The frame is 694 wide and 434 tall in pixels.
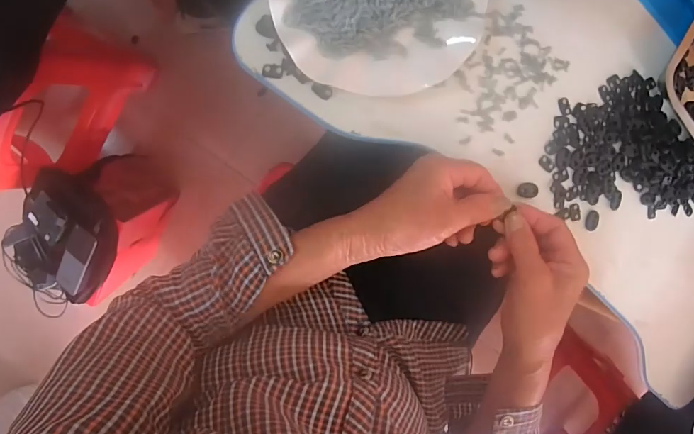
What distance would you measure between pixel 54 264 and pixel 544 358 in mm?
785

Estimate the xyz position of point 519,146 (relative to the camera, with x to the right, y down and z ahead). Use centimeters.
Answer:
(16.7, -7.1, 40.0)

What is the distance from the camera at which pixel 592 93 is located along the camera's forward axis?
1.284 feet

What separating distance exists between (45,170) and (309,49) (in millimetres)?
639

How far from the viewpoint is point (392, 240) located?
1.092ft

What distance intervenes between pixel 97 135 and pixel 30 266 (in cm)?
31.2

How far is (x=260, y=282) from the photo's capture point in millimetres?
344

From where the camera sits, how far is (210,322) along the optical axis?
0.346 meters

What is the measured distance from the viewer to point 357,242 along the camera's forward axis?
13.30 inches

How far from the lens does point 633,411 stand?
77.7cm

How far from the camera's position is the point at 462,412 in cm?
44.0

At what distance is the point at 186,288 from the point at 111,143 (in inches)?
36.12

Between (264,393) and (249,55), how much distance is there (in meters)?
0.286

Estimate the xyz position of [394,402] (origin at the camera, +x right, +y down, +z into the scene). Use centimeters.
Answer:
(4.0, 15.9, 35.0)

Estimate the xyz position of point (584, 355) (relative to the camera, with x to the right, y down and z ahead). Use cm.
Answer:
(66.7, 38.5, 105.2)

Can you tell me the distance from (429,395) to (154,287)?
289 mm

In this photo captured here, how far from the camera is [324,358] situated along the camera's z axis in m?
0.347

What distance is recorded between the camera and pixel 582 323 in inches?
47.64
